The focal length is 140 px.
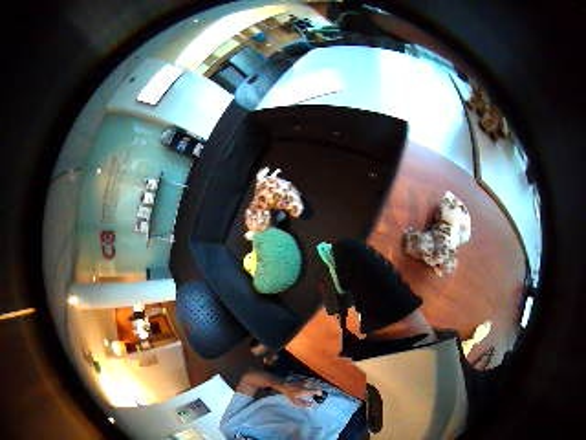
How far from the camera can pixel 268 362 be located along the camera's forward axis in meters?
0.504

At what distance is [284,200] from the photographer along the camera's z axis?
0.253m

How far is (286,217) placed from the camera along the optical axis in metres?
0.324

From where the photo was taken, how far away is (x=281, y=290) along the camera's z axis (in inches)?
11.00

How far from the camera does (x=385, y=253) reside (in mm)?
230

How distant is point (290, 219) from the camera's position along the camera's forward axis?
32.0 centimetres

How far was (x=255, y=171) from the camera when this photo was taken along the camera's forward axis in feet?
1.242
